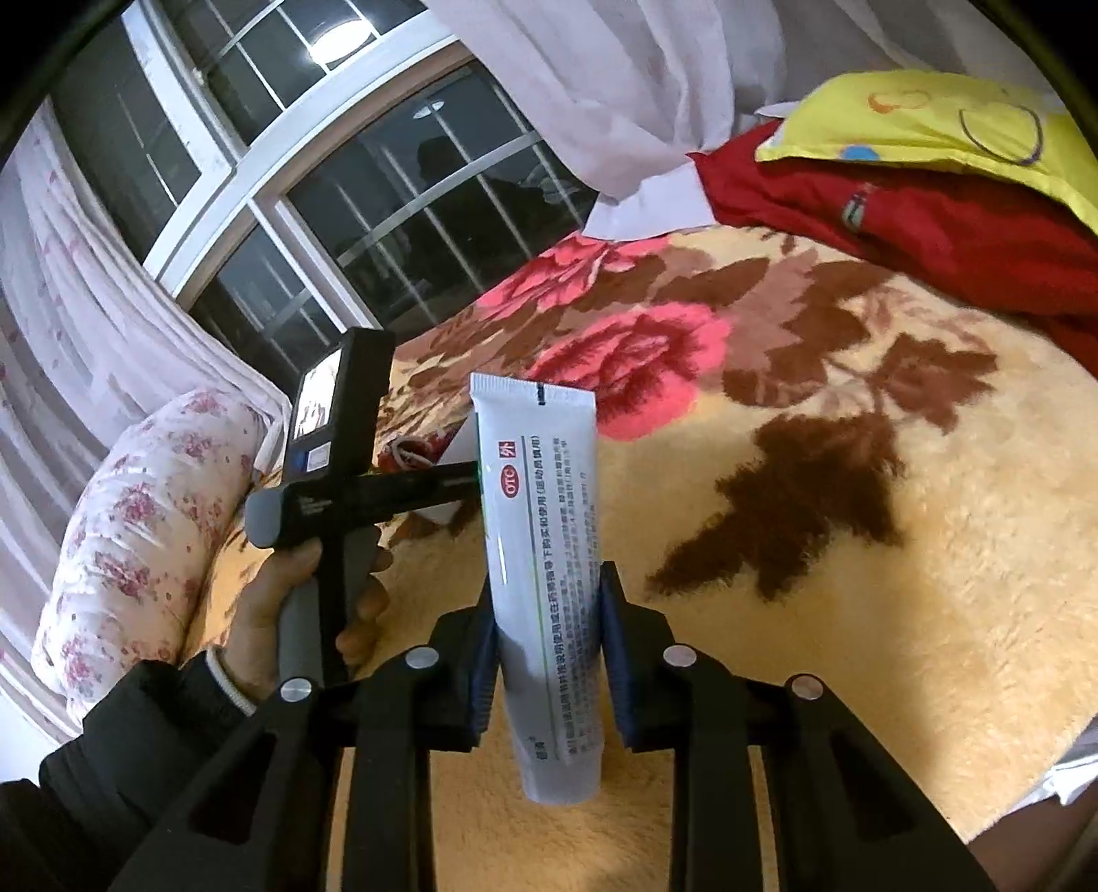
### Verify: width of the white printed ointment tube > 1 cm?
Yes

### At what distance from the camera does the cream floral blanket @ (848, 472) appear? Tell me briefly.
I'd say 13.0 cm.

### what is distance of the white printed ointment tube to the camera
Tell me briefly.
Its depth is about 9.7 cm.

